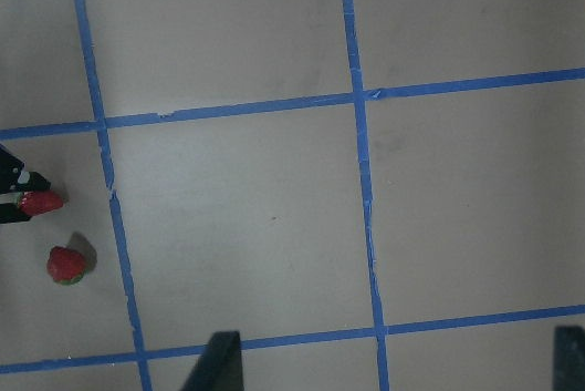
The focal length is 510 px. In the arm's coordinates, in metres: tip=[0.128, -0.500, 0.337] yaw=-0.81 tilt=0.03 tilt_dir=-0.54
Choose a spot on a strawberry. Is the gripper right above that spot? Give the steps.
Strawberry: at (68, 264)
Going straight down, the gripper lands at: (362, 181)
Offset right in the image ≈ -0.277 m
Offset up in the image ≈ -0.066 m
Image right, in the arm's axes = (cos(yaw), sin(yaw)) = (cos(-0.81), sin(-0.81)) = (0.689, -0.724)
Image up, in the arm's axes = (-sin(yaw), cos(yaw)) = (0.724, 0.689)
Move = offset right · image right + offset up · image up = -0.277 · (0.689, -0.724) + (-0.066) · (0.724, 0.689) = (-0.239, 0.155) m
Goal = tip + move = (0.128, -0.500) + (-0.239, 0.155) = (-0.111, -0.345) m
Distance to move = √((-0.239)² + 0.155²) = 0.285 m
Lined up (within 0.02 m)? 0.285 ≥ 0.02, so no
